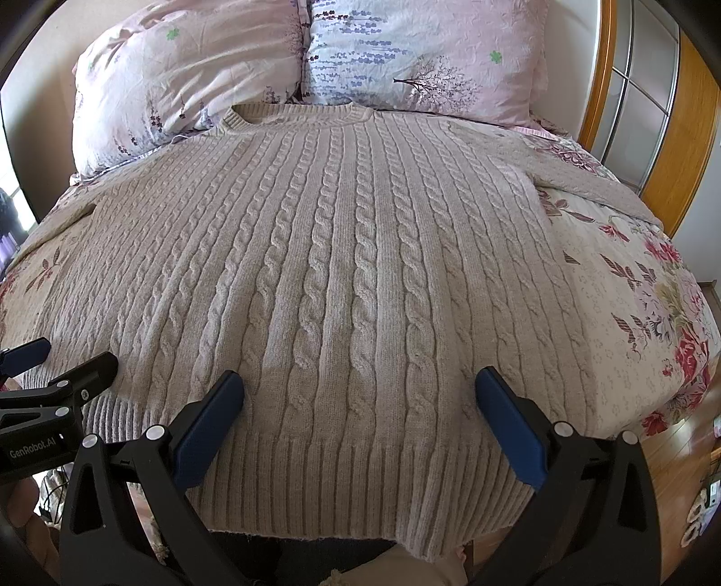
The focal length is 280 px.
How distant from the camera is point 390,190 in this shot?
0.202 meters

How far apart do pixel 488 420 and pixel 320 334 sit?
81 mm

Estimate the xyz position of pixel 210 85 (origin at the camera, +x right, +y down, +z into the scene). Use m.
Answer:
(-0.236, -0.328, 0.299)

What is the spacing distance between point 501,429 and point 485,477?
2.5 cm

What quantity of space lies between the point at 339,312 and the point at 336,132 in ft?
0.876

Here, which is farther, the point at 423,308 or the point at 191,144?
the point at 191,144

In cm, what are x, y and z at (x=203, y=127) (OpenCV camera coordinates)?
(-26.5, -28.0, 35.4)

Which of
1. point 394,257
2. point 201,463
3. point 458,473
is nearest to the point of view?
point 201,463

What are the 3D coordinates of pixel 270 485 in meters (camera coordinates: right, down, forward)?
(-0.034, 0.074, 0.084)

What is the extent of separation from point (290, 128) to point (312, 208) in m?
0.217

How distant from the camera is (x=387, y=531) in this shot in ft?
0.241

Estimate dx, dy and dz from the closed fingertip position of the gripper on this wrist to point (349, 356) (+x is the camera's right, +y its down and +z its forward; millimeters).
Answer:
(-5, -9, -12)

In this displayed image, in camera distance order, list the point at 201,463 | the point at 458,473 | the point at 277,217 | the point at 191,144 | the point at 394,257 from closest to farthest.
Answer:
the point at 201,463 → the point at 458,473 → the point at 394,257 → the point at 277,217 → the point at 191,144

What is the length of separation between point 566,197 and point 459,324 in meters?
0.238

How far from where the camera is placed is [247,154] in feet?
0.876

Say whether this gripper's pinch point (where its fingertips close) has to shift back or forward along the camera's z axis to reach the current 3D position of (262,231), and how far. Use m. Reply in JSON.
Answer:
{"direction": "forward", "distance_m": 0.042}

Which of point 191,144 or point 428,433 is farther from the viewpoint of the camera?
point 191,144

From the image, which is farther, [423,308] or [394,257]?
[394,257]

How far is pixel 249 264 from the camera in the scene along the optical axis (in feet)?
0.496

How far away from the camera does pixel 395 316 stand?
0.422ft

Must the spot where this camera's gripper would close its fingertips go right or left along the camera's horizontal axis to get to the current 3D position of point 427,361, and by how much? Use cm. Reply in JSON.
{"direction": "right", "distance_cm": 2.8}

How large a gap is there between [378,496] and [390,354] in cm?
6.0

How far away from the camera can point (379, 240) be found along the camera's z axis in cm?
16.2

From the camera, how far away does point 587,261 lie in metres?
0.168

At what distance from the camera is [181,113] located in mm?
312

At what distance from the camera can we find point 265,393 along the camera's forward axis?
0.108 meters

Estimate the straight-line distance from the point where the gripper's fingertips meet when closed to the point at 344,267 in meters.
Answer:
0.055
